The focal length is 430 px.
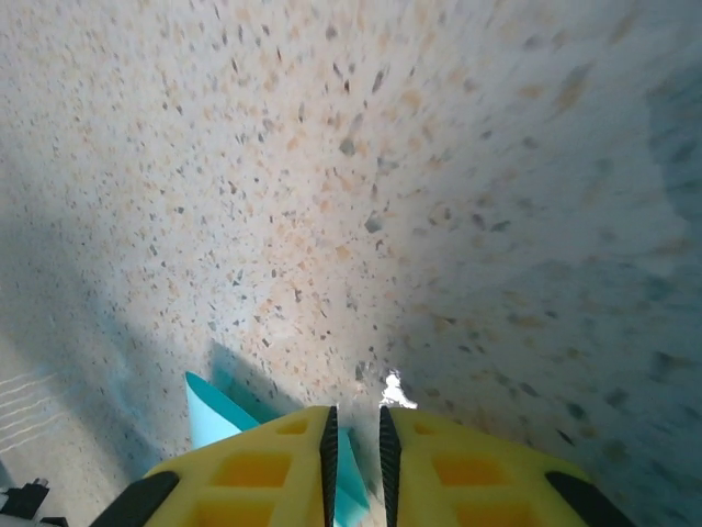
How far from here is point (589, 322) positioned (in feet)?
0.223

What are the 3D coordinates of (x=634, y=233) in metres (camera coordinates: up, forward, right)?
(0.005, 0.061, 0.041)

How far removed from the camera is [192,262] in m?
0.142

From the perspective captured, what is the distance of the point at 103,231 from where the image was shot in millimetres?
184

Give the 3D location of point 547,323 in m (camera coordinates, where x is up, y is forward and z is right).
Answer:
(-0.009, 0.072, 0.033)

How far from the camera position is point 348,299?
0.101 metres

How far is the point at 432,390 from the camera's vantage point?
3.57 inches

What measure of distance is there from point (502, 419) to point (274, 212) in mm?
71

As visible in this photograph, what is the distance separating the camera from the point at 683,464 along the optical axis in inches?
2.51

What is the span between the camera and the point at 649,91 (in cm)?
5.7

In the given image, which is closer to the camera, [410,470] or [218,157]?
[410,470]

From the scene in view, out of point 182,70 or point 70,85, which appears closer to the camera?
point 182,70

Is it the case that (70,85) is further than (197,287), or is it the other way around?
(70,85)

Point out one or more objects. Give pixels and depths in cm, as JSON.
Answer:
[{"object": "paper", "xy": [210, 422], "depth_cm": 13.1}]

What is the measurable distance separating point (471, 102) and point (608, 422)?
57 millimetres

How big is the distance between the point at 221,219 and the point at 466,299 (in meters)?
0.078

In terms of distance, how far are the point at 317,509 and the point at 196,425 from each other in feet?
0.273

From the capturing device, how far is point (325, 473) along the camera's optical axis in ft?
0.264
